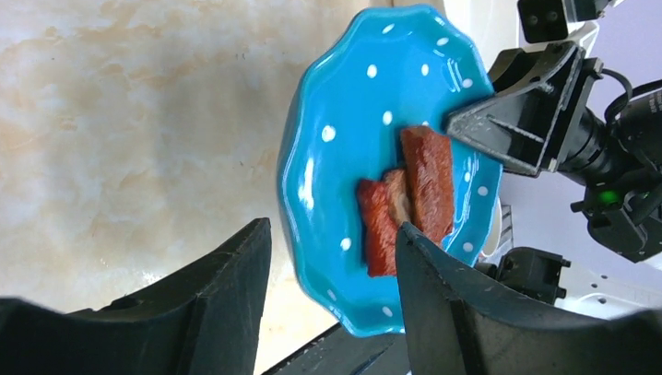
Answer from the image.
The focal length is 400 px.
Prompt: What's the camera depth reading for point (401,250)? Reply in plain English.
Response: Maybe 13 centimeters.

Prompt: What's the camera depth reading for point (559,61)? Reply in plain English.
Response: Maybe 28 centimeters.

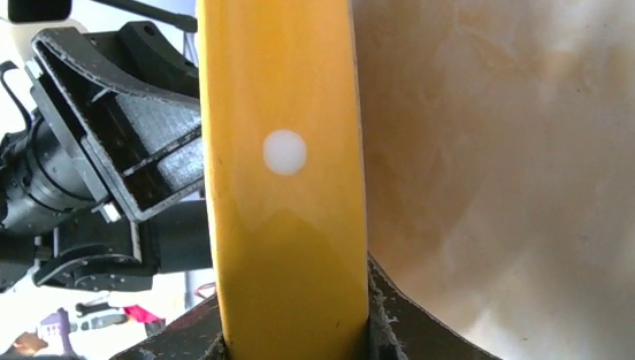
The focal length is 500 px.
Prompt: What's the camera depth reading for point (287,171)? Reply in plain English.
Response: Maybe 8 centimeters.

Prompt: What's the camera depth reading for point (393,129)? Reply in plain English.
Response: Maybe 18 centimeters.

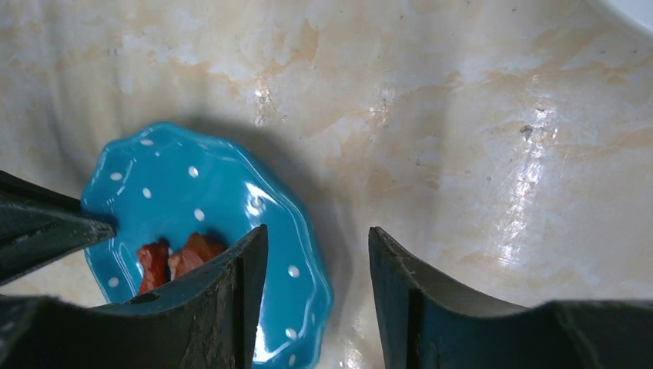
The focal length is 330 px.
Prompt: What's the camera depth reading for point (69,22)? Reply in plain English.
Response: Maybe 23 centimeters.

Prompt: What's the camera depth reading for point (104,44)? Reply in plain English.
Response: Maybe 22 centimeters.

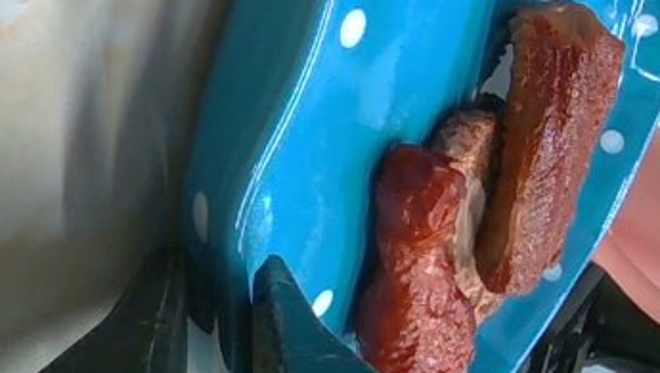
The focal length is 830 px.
Prompt: What's the camera depth reading for point (396,33)? Reply in plain English.
Response: Maybe 16 centimeters.

Prompt: What's the camera depth reading for point (64,341)? Reply in plain English.
Response: Maybe 13 centimeters.

